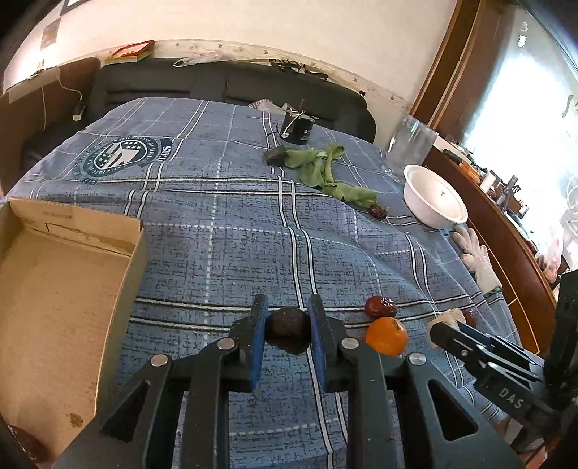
Question: closest to cam between the spot at (184,331) and the spot at (438,214)?
Answer: spot at (184,331)

Question: Kindly provide the distance between the spot at (438,214) and the spot at (200,216). I need it in inches.
Answer: 13.0

Question: Estimate the distance that separates the spot at (184,331) and the spot at (108,218). I need it in inches.
Answer: 3.8

Question: Camera distance of the spot at (120,327)? I need it in inches.
Answer: 3.7

Question: i need the depth for the spot at (200,216)
I need it in inches.
Answer: 7.3

Question: Is the spot at (176,129) less than 6.8 inches out from the lens? Return a boolean.
Answer: False

